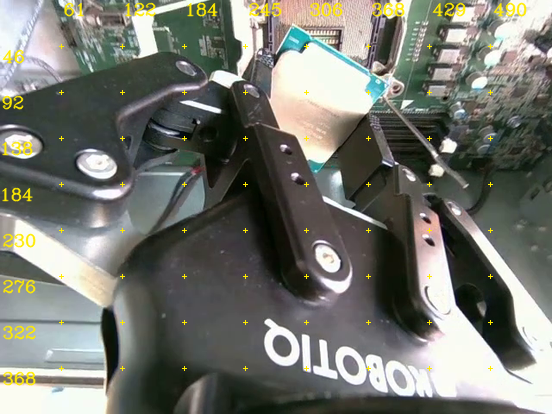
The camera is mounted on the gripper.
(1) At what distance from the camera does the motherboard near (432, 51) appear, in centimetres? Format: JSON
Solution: {"estimate_cm": 18.9}
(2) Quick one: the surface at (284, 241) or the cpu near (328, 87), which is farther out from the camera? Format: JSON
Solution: {"estimate": "cpu near (328, 87)"}
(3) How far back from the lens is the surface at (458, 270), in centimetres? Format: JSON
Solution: {"estimate_cm": 10.1}
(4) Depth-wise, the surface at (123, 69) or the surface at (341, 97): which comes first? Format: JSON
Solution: {"estimate": "surface at (123, 69)"}
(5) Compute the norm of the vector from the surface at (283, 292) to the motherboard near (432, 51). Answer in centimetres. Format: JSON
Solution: {"estimate_cm": 18.6}
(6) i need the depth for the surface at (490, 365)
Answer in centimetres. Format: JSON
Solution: {"estimate_cm": 7.0}
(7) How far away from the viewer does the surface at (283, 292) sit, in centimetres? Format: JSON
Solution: {"estimate_cm": 5.8}
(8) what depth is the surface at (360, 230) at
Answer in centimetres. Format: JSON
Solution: {"estimate_cm": 8.1}
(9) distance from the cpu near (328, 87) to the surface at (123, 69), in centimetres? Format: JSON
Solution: {"estimate_cm": 7.4}
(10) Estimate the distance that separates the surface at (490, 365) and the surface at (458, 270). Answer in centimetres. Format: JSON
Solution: {"estimate_cm": 3.5}
